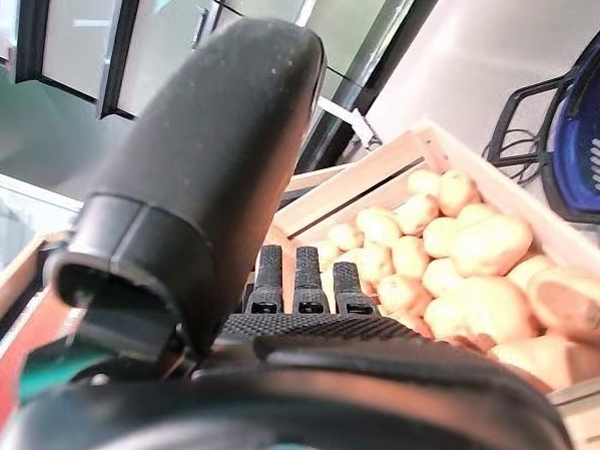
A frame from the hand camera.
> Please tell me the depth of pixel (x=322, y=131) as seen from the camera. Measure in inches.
65.7
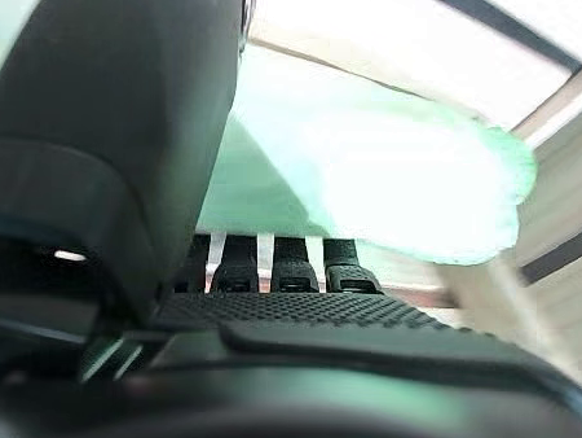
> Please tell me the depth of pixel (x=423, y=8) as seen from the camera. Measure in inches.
6.4
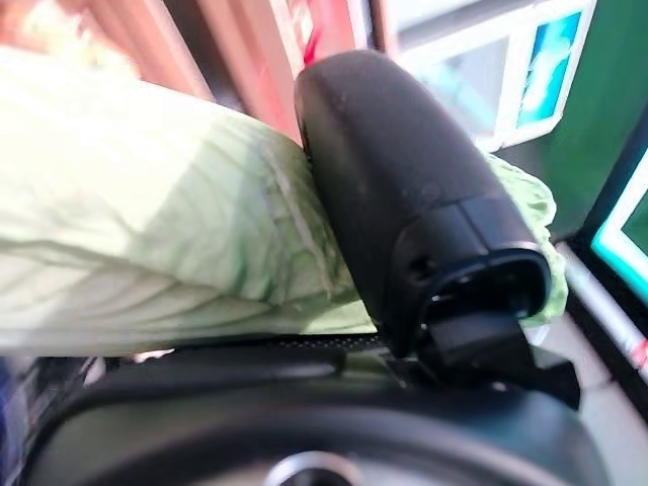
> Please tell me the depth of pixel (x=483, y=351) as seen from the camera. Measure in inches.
2.1
